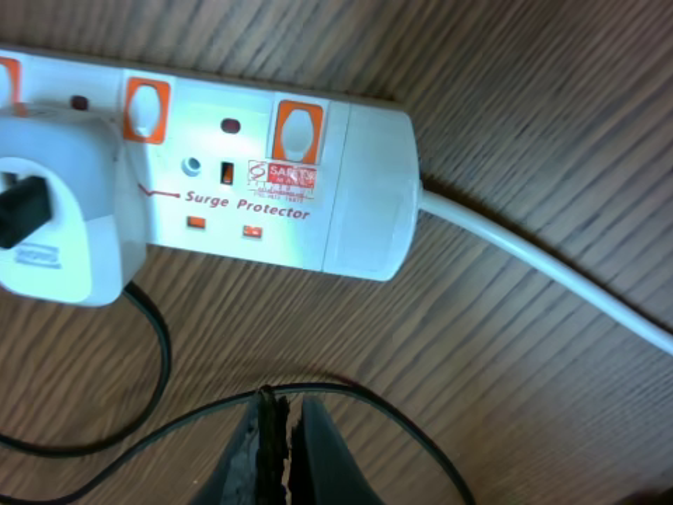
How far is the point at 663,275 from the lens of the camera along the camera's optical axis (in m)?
0.207

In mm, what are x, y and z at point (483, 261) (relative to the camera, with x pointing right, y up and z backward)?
(64, -4, -206)

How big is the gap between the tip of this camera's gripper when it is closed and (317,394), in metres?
0.157

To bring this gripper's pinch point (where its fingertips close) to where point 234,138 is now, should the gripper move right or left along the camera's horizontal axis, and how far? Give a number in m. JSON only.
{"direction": "left", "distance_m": 0.028}

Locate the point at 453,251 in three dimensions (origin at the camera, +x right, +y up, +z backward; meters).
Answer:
(0.051, 0.000, -0.204)

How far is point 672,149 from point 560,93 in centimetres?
5.0

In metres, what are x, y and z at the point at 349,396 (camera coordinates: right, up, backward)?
(0.006, -0.075, -0.238)

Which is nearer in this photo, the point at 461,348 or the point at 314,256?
the point at 314,256

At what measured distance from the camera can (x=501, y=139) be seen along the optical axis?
7.13 inches

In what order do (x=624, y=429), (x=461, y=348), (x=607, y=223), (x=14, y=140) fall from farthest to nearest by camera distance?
(x=624, y=429) > (x=461, y=348) > (x=607, y=223) > (x=14, y=140)

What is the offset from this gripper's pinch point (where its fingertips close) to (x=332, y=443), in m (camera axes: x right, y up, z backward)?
(0.008, 0.005, 0.024)

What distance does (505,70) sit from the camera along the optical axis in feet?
0.555

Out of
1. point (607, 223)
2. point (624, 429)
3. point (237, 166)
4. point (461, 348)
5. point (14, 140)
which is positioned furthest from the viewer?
point (624, 429)

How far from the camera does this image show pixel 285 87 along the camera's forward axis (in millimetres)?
167

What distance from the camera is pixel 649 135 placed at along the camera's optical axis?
179 millimetres

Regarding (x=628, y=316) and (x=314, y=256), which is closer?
(x=314, y=256)

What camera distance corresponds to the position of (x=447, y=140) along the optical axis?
0.182 meters

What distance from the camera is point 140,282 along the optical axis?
0.215 meters

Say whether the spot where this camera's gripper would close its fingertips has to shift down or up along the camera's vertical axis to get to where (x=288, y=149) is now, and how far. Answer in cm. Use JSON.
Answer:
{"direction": "up", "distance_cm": 7.0}

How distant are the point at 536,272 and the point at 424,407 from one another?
9.4 cm

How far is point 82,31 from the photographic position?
16.3cm

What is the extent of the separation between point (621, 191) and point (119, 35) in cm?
20.4

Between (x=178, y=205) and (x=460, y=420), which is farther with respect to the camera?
(x=460, y=420)

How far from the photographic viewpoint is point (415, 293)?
21.4 centimetres

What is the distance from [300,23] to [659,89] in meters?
0.131

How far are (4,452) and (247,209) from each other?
259mm

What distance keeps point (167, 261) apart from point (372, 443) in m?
0.155
